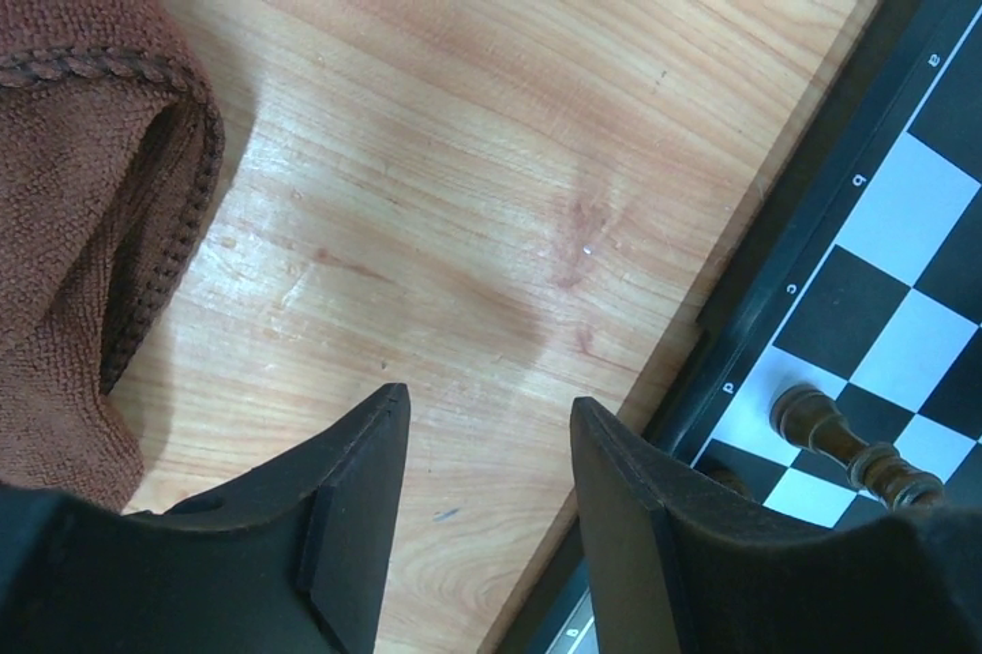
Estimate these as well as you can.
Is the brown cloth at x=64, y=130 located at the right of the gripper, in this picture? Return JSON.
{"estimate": false}

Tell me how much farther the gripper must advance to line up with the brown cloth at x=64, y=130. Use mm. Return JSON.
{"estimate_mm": 8}

